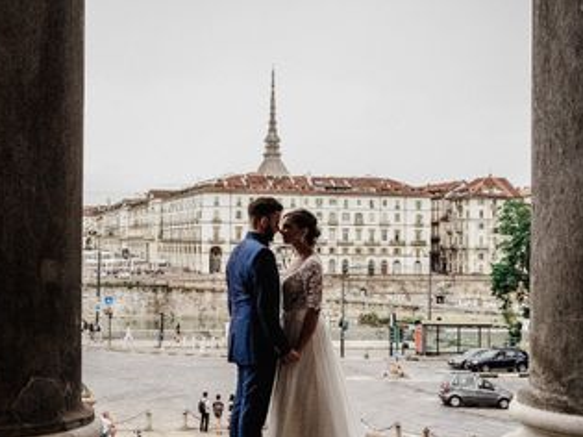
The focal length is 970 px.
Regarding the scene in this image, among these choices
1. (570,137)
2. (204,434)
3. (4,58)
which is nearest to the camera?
(4,58)

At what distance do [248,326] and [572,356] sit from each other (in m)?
1.86

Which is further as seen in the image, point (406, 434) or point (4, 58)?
point (406, 434)

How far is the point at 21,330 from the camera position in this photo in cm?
416

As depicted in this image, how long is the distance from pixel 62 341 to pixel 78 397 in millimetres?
307

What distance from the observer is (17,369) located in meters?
4.14

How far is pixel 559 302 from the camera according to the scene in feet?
17.5

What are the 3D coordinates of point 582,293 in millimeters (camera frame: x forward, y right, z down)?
(5231, 1501, 393)

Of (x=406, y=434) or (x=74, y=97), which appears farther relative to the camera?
(x=406, y=434)

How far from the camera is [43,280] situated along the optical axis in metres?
4.22

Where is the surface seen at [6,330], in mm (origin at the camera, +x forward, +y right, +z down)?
(4125, -1248, 492)

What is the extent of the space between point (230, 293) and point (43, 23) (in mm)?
2342

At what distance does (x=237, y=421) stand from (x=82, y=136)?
7.75 ft

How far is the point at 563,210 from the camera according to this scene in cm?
535

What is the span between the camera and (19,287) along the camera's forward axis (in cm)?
416

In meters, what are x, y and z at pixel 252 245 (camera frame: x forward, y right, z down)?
(5.98, -0.24, 0.17)

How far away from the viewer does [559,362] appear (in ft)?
17.5

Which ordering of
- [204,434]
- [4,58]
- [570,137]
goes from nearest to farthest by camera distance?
1. [4,58]
2. [570,137]
3. [204,434]

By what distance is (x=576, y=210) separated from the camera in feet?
17.3

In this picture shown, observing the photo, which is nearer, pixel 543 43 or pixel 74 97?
pixel 74 97

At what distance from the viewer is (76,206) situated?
14.5 ft

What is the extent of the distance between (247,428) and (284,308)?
85 centimetres

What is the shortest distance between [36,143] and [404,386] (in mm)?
48906
